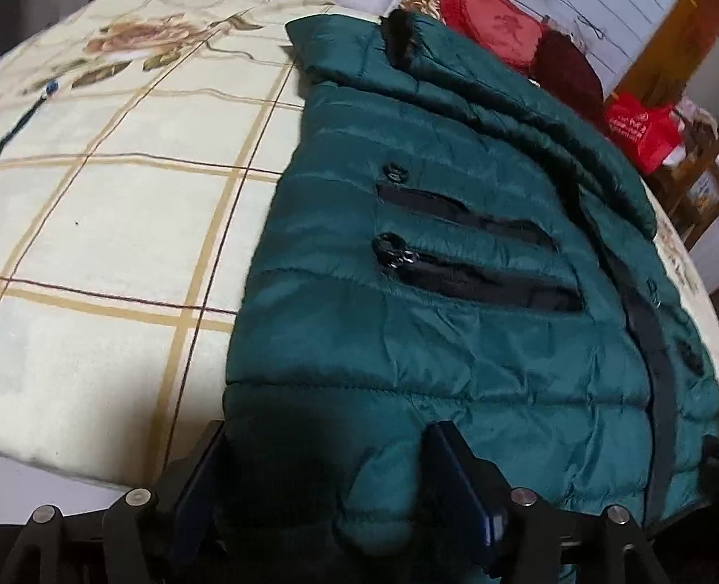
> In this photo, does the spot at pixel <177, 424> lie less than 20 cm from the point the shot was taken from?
yes
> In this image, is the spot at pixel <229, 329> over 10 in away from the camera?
no
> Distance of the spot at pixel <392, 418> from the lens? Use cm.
around 10.4 cm
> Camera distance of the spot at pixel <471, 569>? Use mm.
around 85 mm
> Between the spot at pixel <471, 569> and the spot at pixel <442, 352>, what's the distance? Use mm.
around 78 mm
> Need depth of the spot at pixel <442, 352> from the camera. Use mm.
around 121 mm
